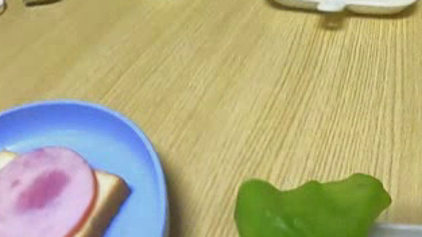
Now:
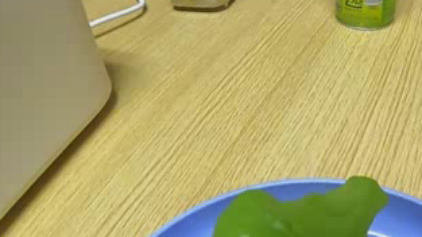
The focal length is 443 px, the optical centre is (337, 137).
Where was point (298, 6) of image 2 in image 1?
out of view
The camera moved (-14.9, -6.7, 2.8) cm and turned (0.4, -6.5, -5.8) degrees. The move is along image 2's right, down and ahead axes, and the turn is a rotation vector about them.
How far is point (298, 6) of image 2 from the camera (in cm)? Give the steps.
In image 1: out of view, so can't triangulate
Estimated depth ≈ 47.7 cm
